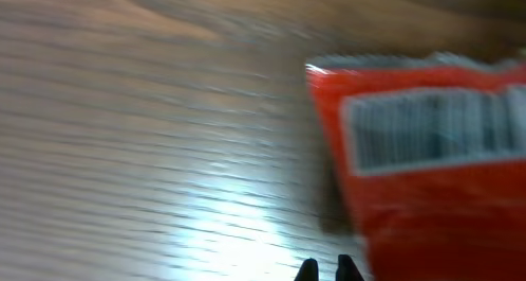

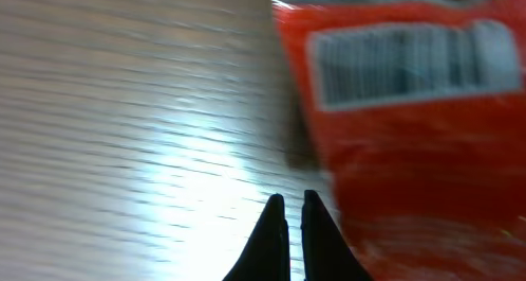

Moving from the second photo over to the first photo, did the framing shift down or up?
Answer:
up
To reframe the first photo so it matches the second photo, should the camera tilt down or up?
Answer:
down
